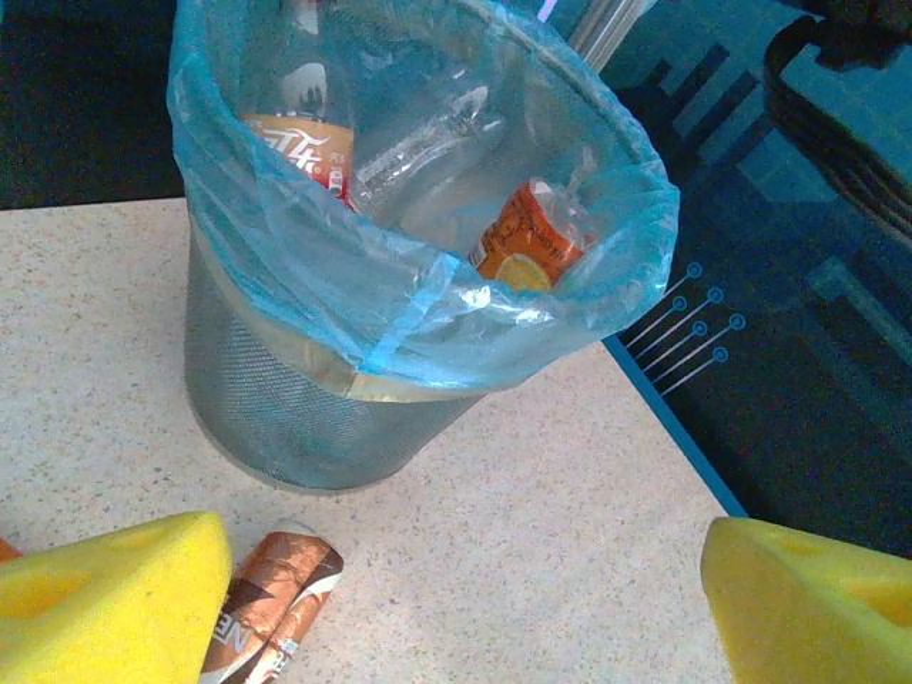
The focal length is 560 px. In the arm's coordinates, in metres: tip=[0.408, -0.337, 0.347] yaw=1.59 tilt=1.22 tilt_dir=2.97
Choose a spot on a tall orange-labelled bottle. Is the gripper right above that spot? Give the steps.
Tall orange-labelled bottle: at (292, 143)
Spot straight below the gripper: below the picture
Error right in the picture ≈ -0.052 m
Error up in the picture ≈ 0.222 m
Picture right, in the arm's axes = (cos(yaw), sin(yaw)) = (cos(1.59), sin(1.59)) = (-0.019, 1.000)
Picture up, in the arm's axes = (-sin(yaw), cos(yaw)) = (-1.000, -0.019)
Move = error right * picture right + error up * picture up = -0.052 * (-0.019, 1.000) + 0.222 * (-1.000, -0.019) = (-0.221, -0.056) m
New position = tip + move = (0.408, -0.337) + (-0.221, -0.056) = (0.187, -0.393) m
Distance to move = sqrt((-0.221)^2 + (-0.056)^2) = 0.228 m
Lined up (within 0.02 m)? 0.228 >= 0.02, so no
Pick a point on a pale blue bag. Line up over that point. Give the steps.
Pale blue bag: at (428, 307)
Spot straight below the gripper: below the picture
Error right in the picture ≈ 0.013 m
Error up in the picture ≈ 0.107 m
Picture right, in the arm's axes = (cos(yaw), sin(yaw)) = (cos(1.59), sin(1.59)) = (-0.019, 1.000)
Picture up, in the arm's axes = (-sin(yaw), cos(yaw)) = (-1.000, -0.019)
Move = error right * picture right + error up * picture up = 0.013 * (-0.019, 1.000) + 0.107 * (-1.000, -0.019) = (-0.107, 0.011) m
New position = tip + move = (0.408, -0.337) + (-0.107, 0.011) = (0.301, -0.326) m
Distance to move = sqrt((-0.107)^2 + 0.011^2) = 0.108 m
Lined up already (within 0.02 m)? 0.108 >= 0.02, so no
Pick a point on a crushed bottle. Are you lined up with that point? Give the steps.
Crushed bottle: at (527, 242)
Spot straight below the gripper: below the picture
Error right in the picture ≈ 0.074 m
Error up in the picture ≈ 0.192 m
Picture right, in the arm's axes = (cos(yaw), sin(yaw)) = (cos(1.59), sin(1.59)) = (-0.019, 1.000)
Picture up, in the arm's axes = (-sin(yaw), cos(yaw)) = (-1.000, -0.019)
Move = error right * picture right + error up * picture up = 0.074 * (-0.019, 1.000) + 0.192 * (-1.000, -0.019) = (-0.193, 0.070) m
New position = tip + move = (0.408, -0.337) + (-0.193, 0.070) = (0.215, -0.267) m
Distance to move = sqrt((-0.193)^2 + 0.070^2) = 0.205 m
Lined up (within 0.02 m)? 0.205 >= 0.02, so no
